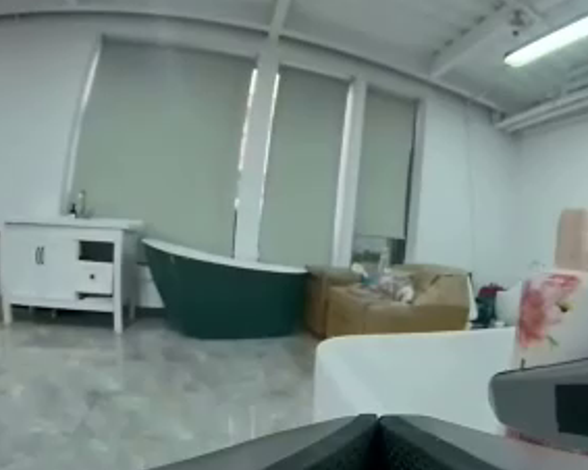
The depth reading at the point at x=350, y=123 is 3.31 metres.
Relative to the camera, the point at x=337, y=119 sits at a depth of 3.32 metres.
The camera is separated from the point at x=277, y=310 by 2.38 metres.
